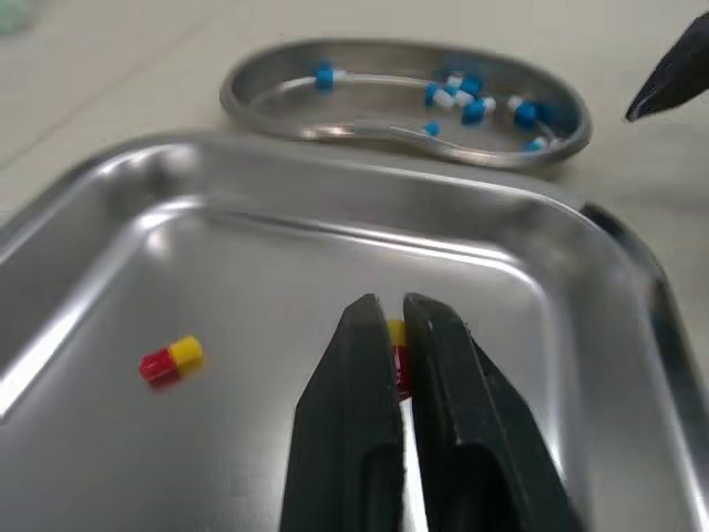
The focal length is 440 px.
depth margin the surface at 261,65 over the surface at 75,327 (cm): 9.7
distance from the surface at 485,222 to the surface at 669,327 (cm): 7.1
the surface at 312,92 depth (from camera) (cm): 26.1
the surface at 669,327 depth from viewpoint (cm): 12.2
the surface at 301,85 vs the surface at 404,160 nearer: surface at 404,160
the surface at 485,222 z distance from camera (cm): 17.1
